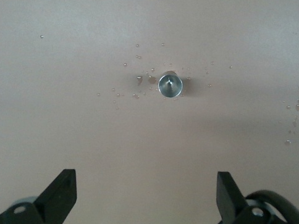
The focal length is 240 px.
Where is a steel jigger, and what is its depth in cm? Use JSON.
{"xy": [170, 85], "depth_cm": 48.2}
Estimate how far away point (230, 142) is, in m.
0.617
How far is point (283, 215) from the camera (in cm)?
10.9
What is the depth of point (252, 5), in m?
0.558
